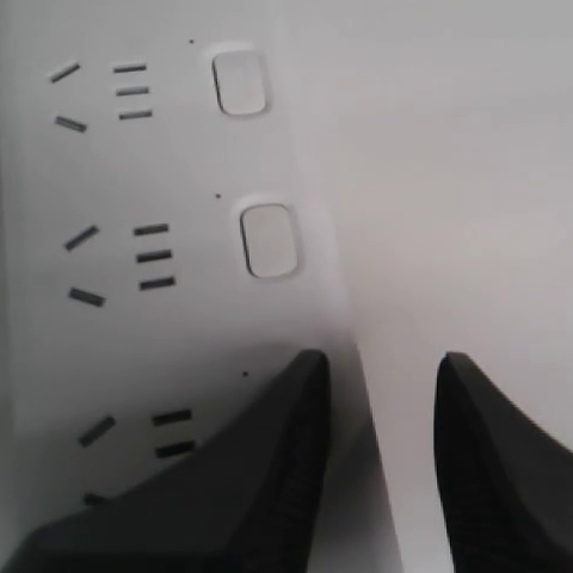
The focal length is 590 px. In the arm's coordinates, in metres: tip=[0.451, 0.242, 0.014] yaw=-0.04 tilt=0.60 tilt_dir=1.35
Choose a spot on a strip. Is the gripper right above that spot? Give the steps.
Strip: pixel (96, 432)
Going straight down, the gripper lands at: (379, 424)
Error right in the picture ≈ -0.055 m
Error up in the picture ≈ -0.002 m
Picture right, in the arm's axes = (cos(yaw), sin(yaw)) = (cos(-0.04), sin(-0.04)) = (0.999, -0.040)
Picture up, in the arm's axes = (-sin(yaw), cos(yaw)) = (0.040, 0.999)
Move = error right × picture right + error up × picture up = -0.055 × (0.999, -0.040) + (-0.002) × (0.040, 0.999) = (-0.055, 0.000) m
New position = tip + move = (0.451, 0.242) + (-0.055, 0.000) = (0.396, 0.242) m
Distance to move = √((-0.055)² + 0.000²) = 0.055 m
Lined up (within 0.02 m)? 0.055 ≥ 0.02, so no
